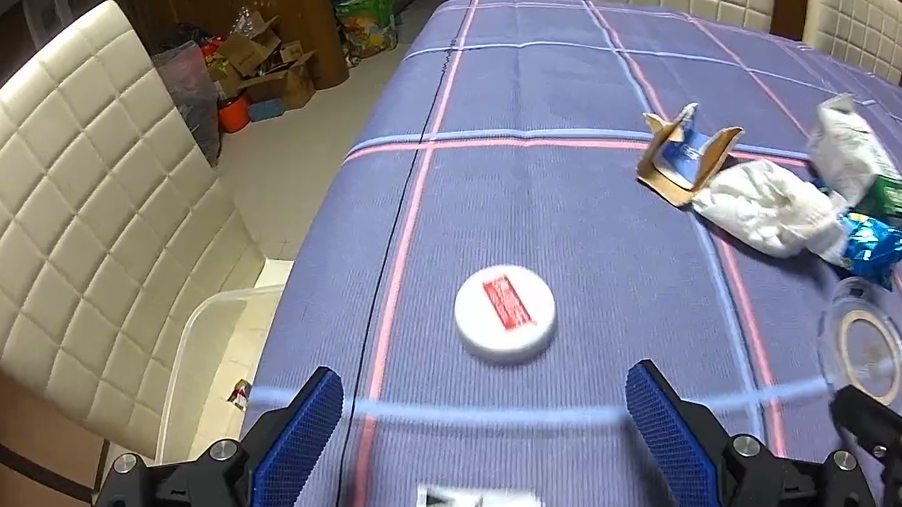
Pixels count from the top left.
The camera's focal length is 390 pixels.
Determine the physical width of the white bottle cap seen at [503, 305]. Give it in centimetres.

3.8 cm

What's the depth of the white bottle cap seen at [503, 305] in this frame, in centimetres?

14.9 cm

